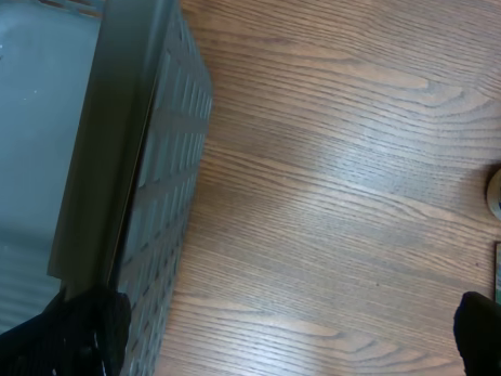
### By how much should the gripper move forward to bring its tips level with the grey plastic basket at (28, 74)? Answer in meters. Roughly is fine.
0.29 meters

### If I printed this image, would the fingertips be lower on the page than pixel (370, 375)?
no

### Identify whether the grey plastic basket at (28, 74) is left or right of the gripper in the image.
left

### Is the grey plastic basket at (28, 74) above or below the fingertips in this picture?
above

